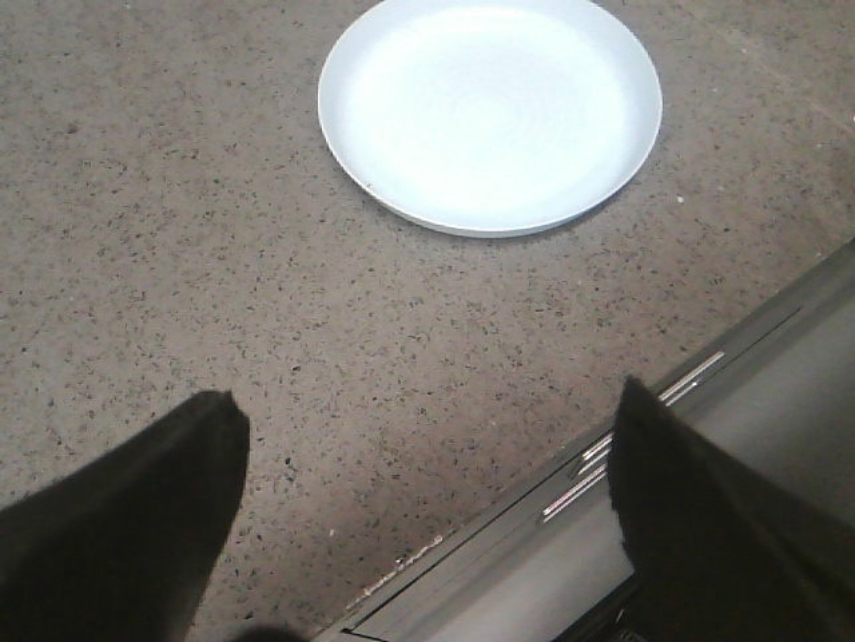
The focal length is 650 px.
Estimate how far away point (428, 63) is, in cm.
38.5
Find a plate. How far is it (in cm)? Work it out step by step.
Position in the image: (497, 117)
Endpoints: (319, 118), (660, 118)
Size in the image = 660 - 319 = 341 px
Real size: about 18.0 cm
Depth = focal length * real size / size in the image = 650 * 18.0 / 341 = 34.3 cm
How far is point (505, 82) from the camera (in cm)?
37.7
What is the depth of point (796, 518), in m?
0.076
